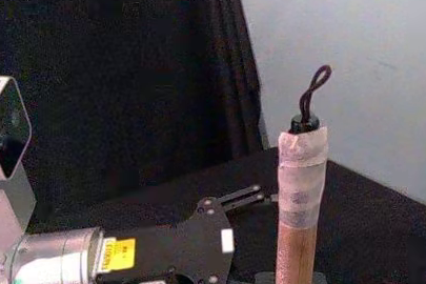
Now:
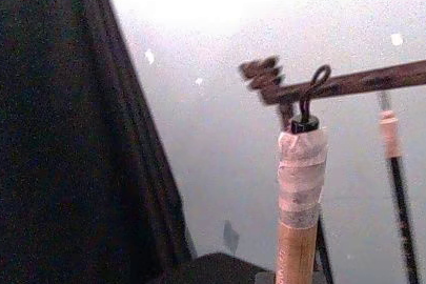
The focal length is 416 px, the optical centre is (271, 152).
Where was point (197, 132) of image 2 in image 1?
[288, 3]
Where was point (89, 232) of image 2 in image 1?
[163, 107]
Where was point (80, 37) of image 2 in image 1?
out of view
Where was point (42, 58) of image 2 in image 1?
out of view
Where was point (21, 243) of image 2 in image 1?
[96, 107]
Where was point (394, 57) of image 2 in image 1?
out of view
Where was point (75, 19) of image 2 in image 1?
out of view
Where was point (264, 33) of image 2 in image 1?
out of view
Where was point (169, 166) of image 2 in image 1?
[251, 46]
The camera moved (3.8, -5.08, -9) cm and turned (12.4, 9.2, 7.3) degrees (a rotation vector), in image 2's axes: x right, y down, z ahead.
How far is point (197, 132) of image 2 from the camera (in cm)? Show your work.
Same point in image 1: (288, 3)
Lens distortion: small
With the camera's turn undone = (288, 3) rotated by (-12.4, -9.2, -7.3) degrees = (209, 101)
Shift in y = 101 − 132 = -31 px
Pixels from centre = 101 − 152 = -51 px
Depth = (focal length × move down − pixels from centre × move ahead) ÷ shift = (416 × (-5.08) − (-51) × (-9)) ÷ (-31) = (-2113.28 − 459) ÷ (-31) = -2572.28 ÷ (-31) = 83.0 cm
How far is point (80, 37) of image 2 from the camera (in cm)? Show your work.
Same point in image 1: out of view, so can't triangulate
Estimated depth ≈ 90.4 cm
